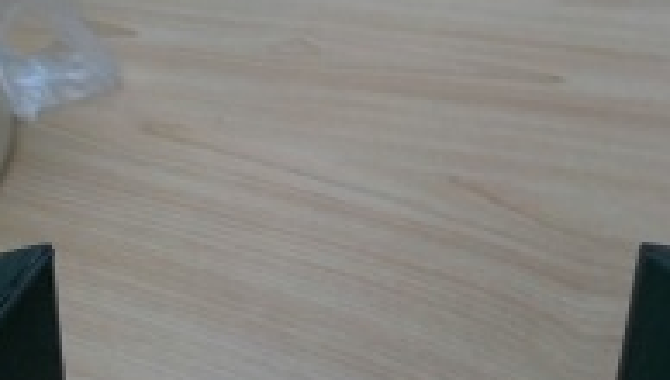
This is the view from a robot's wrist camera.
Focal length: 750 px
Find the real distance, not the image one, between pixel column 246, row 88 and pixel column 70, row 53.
7.9 cm.
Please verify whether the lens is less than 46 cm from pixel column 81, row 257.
Yep.
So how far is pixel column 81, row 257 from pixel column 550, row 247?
14.7 cm.
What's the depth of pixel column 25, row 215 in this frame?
25.6 cm.
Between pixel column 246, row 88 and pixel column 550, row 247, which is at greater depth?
Pixel column 246, row 88.
